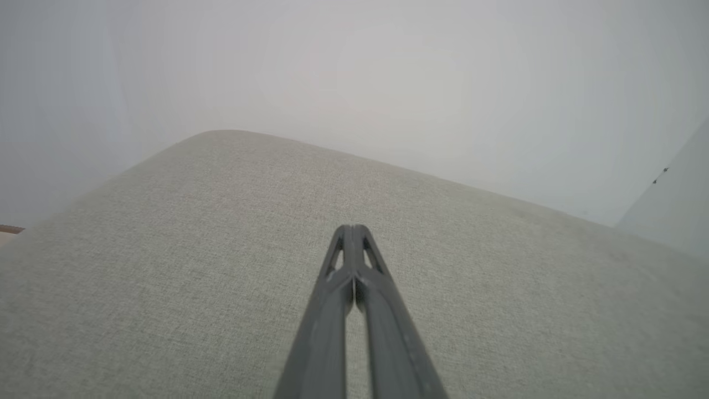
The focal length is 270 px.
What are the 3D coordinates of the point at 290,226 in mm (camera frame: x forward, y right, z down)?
(285, -65, 38)

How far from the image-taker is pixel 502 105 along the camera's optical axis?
593 mm

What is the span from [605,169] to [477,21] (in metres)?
0.485

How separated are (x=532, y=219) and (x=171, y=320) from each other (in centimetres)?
46.6

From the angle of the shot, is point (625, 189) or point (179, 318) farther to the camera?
point (625, 189)

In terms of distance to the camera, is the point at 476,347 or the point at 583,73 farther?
the point at 583,73

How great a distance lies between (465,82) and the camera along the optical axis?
1.891 ft

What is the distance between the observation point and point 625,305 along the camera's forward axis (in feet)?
0.932

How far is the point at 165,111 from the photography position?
664mm

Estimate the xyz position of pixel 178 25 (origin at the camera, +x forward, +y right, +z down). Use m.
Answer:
(0.564, -0.372, -0.351)

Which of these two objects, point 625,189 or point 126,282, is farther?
point 625,189

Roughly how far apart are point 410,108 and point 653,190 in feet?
2.413

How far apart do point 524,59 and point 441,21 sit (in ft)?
0.620

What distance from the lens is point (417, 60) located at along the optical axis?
1.842 ft

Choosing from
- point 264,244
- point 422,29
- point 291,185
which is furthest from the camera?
point 422,29

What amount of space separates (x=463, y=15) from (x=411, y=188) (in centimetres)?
37.0

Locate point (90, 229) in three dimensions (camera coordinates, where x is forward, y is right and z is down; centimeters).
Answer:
(24.0, -24.1, 3.6)

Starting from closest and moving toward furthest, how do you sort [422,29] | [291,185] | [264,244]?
[264,244] → [291,185] → [422,29]

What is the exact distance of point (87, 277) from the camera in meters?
0.199

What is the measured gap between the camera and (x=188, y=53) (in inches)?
23.31

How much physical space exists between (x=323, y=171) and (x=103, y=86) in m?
0.632

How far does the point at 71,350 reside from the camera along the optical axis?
158 mm

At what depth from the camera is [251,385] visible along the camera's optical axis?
0.170 metres
